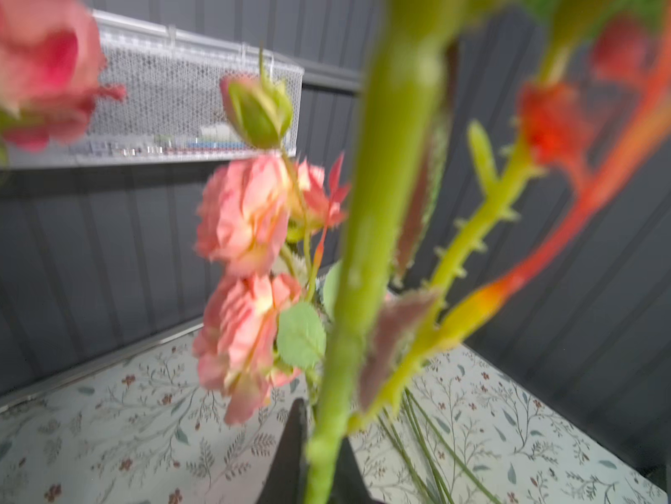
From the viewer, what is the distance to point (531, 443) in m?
0.518

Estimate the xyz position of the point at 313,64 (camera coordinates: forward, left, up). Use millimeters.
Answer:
(505, 41, 313)

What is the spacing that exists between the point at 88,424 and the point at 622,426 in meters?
0.908

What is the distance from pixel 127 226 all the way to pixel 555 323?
2.638 ft

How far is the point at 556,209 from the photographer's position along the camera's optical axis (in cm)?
56.0

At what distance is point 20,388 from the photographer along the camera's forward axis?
1.317 feet

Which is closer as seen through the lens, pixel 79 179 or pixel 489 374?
pixel 79 179

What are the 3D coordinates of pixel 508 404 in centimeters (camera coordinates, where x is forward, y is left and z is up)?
(57.6, -33.3, -27.6)

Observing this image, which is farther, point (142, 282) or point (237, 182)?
point (142, 282)

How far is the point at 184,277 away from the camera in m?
0.531

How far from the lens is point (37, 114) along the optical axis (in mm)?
120

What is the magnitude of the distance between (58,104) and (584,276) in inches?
28.90

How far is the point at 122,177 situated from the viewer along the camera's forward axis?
38.4 centimetres

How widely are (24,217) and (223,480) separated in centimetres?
41.0

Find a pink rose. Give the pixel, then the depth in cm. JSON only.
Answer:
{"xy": [245, 218], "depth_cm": 12.4}

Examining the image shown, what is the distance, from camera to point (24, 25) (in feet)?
0.324

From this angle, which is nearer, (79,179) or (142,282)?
(79,179)

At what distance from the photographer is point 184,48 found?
341 mm
